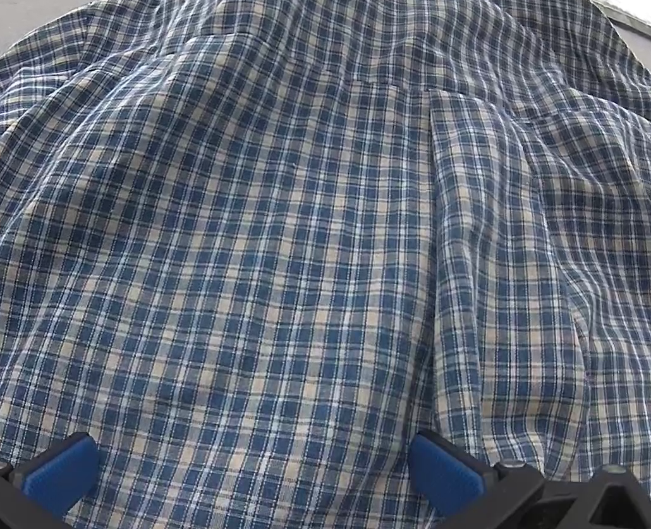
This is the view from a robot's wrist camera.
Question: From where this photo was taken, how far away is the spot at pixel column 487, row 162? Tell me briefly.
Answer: Around 17.7 cm.

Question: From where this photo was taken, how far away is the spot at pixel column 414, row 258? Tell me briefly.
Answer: Around 15.7 cm.

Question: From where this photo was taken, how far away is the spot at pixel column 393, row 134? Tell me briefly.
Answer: Around 18.4 cm.

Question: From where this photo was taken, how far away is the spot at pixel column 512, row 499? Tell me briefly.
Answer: Around 7.4 cm.

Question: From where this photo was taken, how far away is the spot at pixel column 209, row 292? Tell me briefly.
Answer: Around 14.9 cm.

